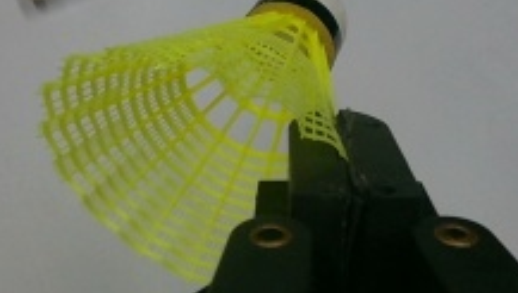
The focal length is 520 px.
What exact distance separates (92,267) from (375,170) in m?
0.15

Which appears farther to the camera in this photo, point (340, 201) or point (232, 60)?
point (232, 60)

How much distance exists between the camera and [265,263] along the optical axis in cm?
6.6

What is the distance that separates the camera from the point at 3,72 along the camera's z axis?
0.26 metres

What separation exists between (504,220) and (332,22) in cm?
13.6

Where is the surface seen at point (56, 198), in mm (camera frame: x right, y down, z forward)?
(-83, 21, 220)

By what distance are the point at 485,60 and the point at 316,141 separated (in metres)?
0.21

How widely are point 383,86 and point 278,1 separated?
14.3cm

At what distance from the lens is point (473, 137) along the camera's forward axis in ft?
0.79

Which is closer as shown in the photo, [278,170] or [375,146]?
[375,146]

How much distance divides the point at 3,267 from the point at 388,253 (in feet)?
0.57

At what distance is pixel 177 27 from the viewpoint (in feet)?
0.91

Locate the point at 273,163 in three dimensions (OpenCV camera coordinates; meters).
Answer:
(0.005, 0.005, 0.161)

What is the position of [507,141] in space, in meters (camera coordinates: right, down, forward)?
(0.118, -0.002, 0.239)

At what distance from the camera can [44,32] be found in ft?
0.90

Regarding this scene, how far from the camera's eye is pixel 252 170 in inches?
6.26

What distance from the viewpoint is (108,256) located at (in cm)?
20.7

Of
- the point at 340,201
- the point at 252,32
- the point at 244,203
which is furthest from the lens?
the point at 244,203

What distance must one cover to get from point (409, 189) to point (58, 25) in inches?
9.79

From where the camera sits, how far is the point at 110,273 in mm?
203

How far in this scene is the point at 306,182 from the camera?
0.08m

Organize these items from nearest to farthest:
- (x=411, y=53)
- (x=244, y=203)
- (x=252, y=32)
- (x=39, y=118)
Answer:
(x=252, y=32)
(x=244, y=203)
(x=39, y=118)
(x=411, y=53)

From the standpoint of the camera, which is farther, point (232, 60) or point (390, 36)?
point (390, 36)
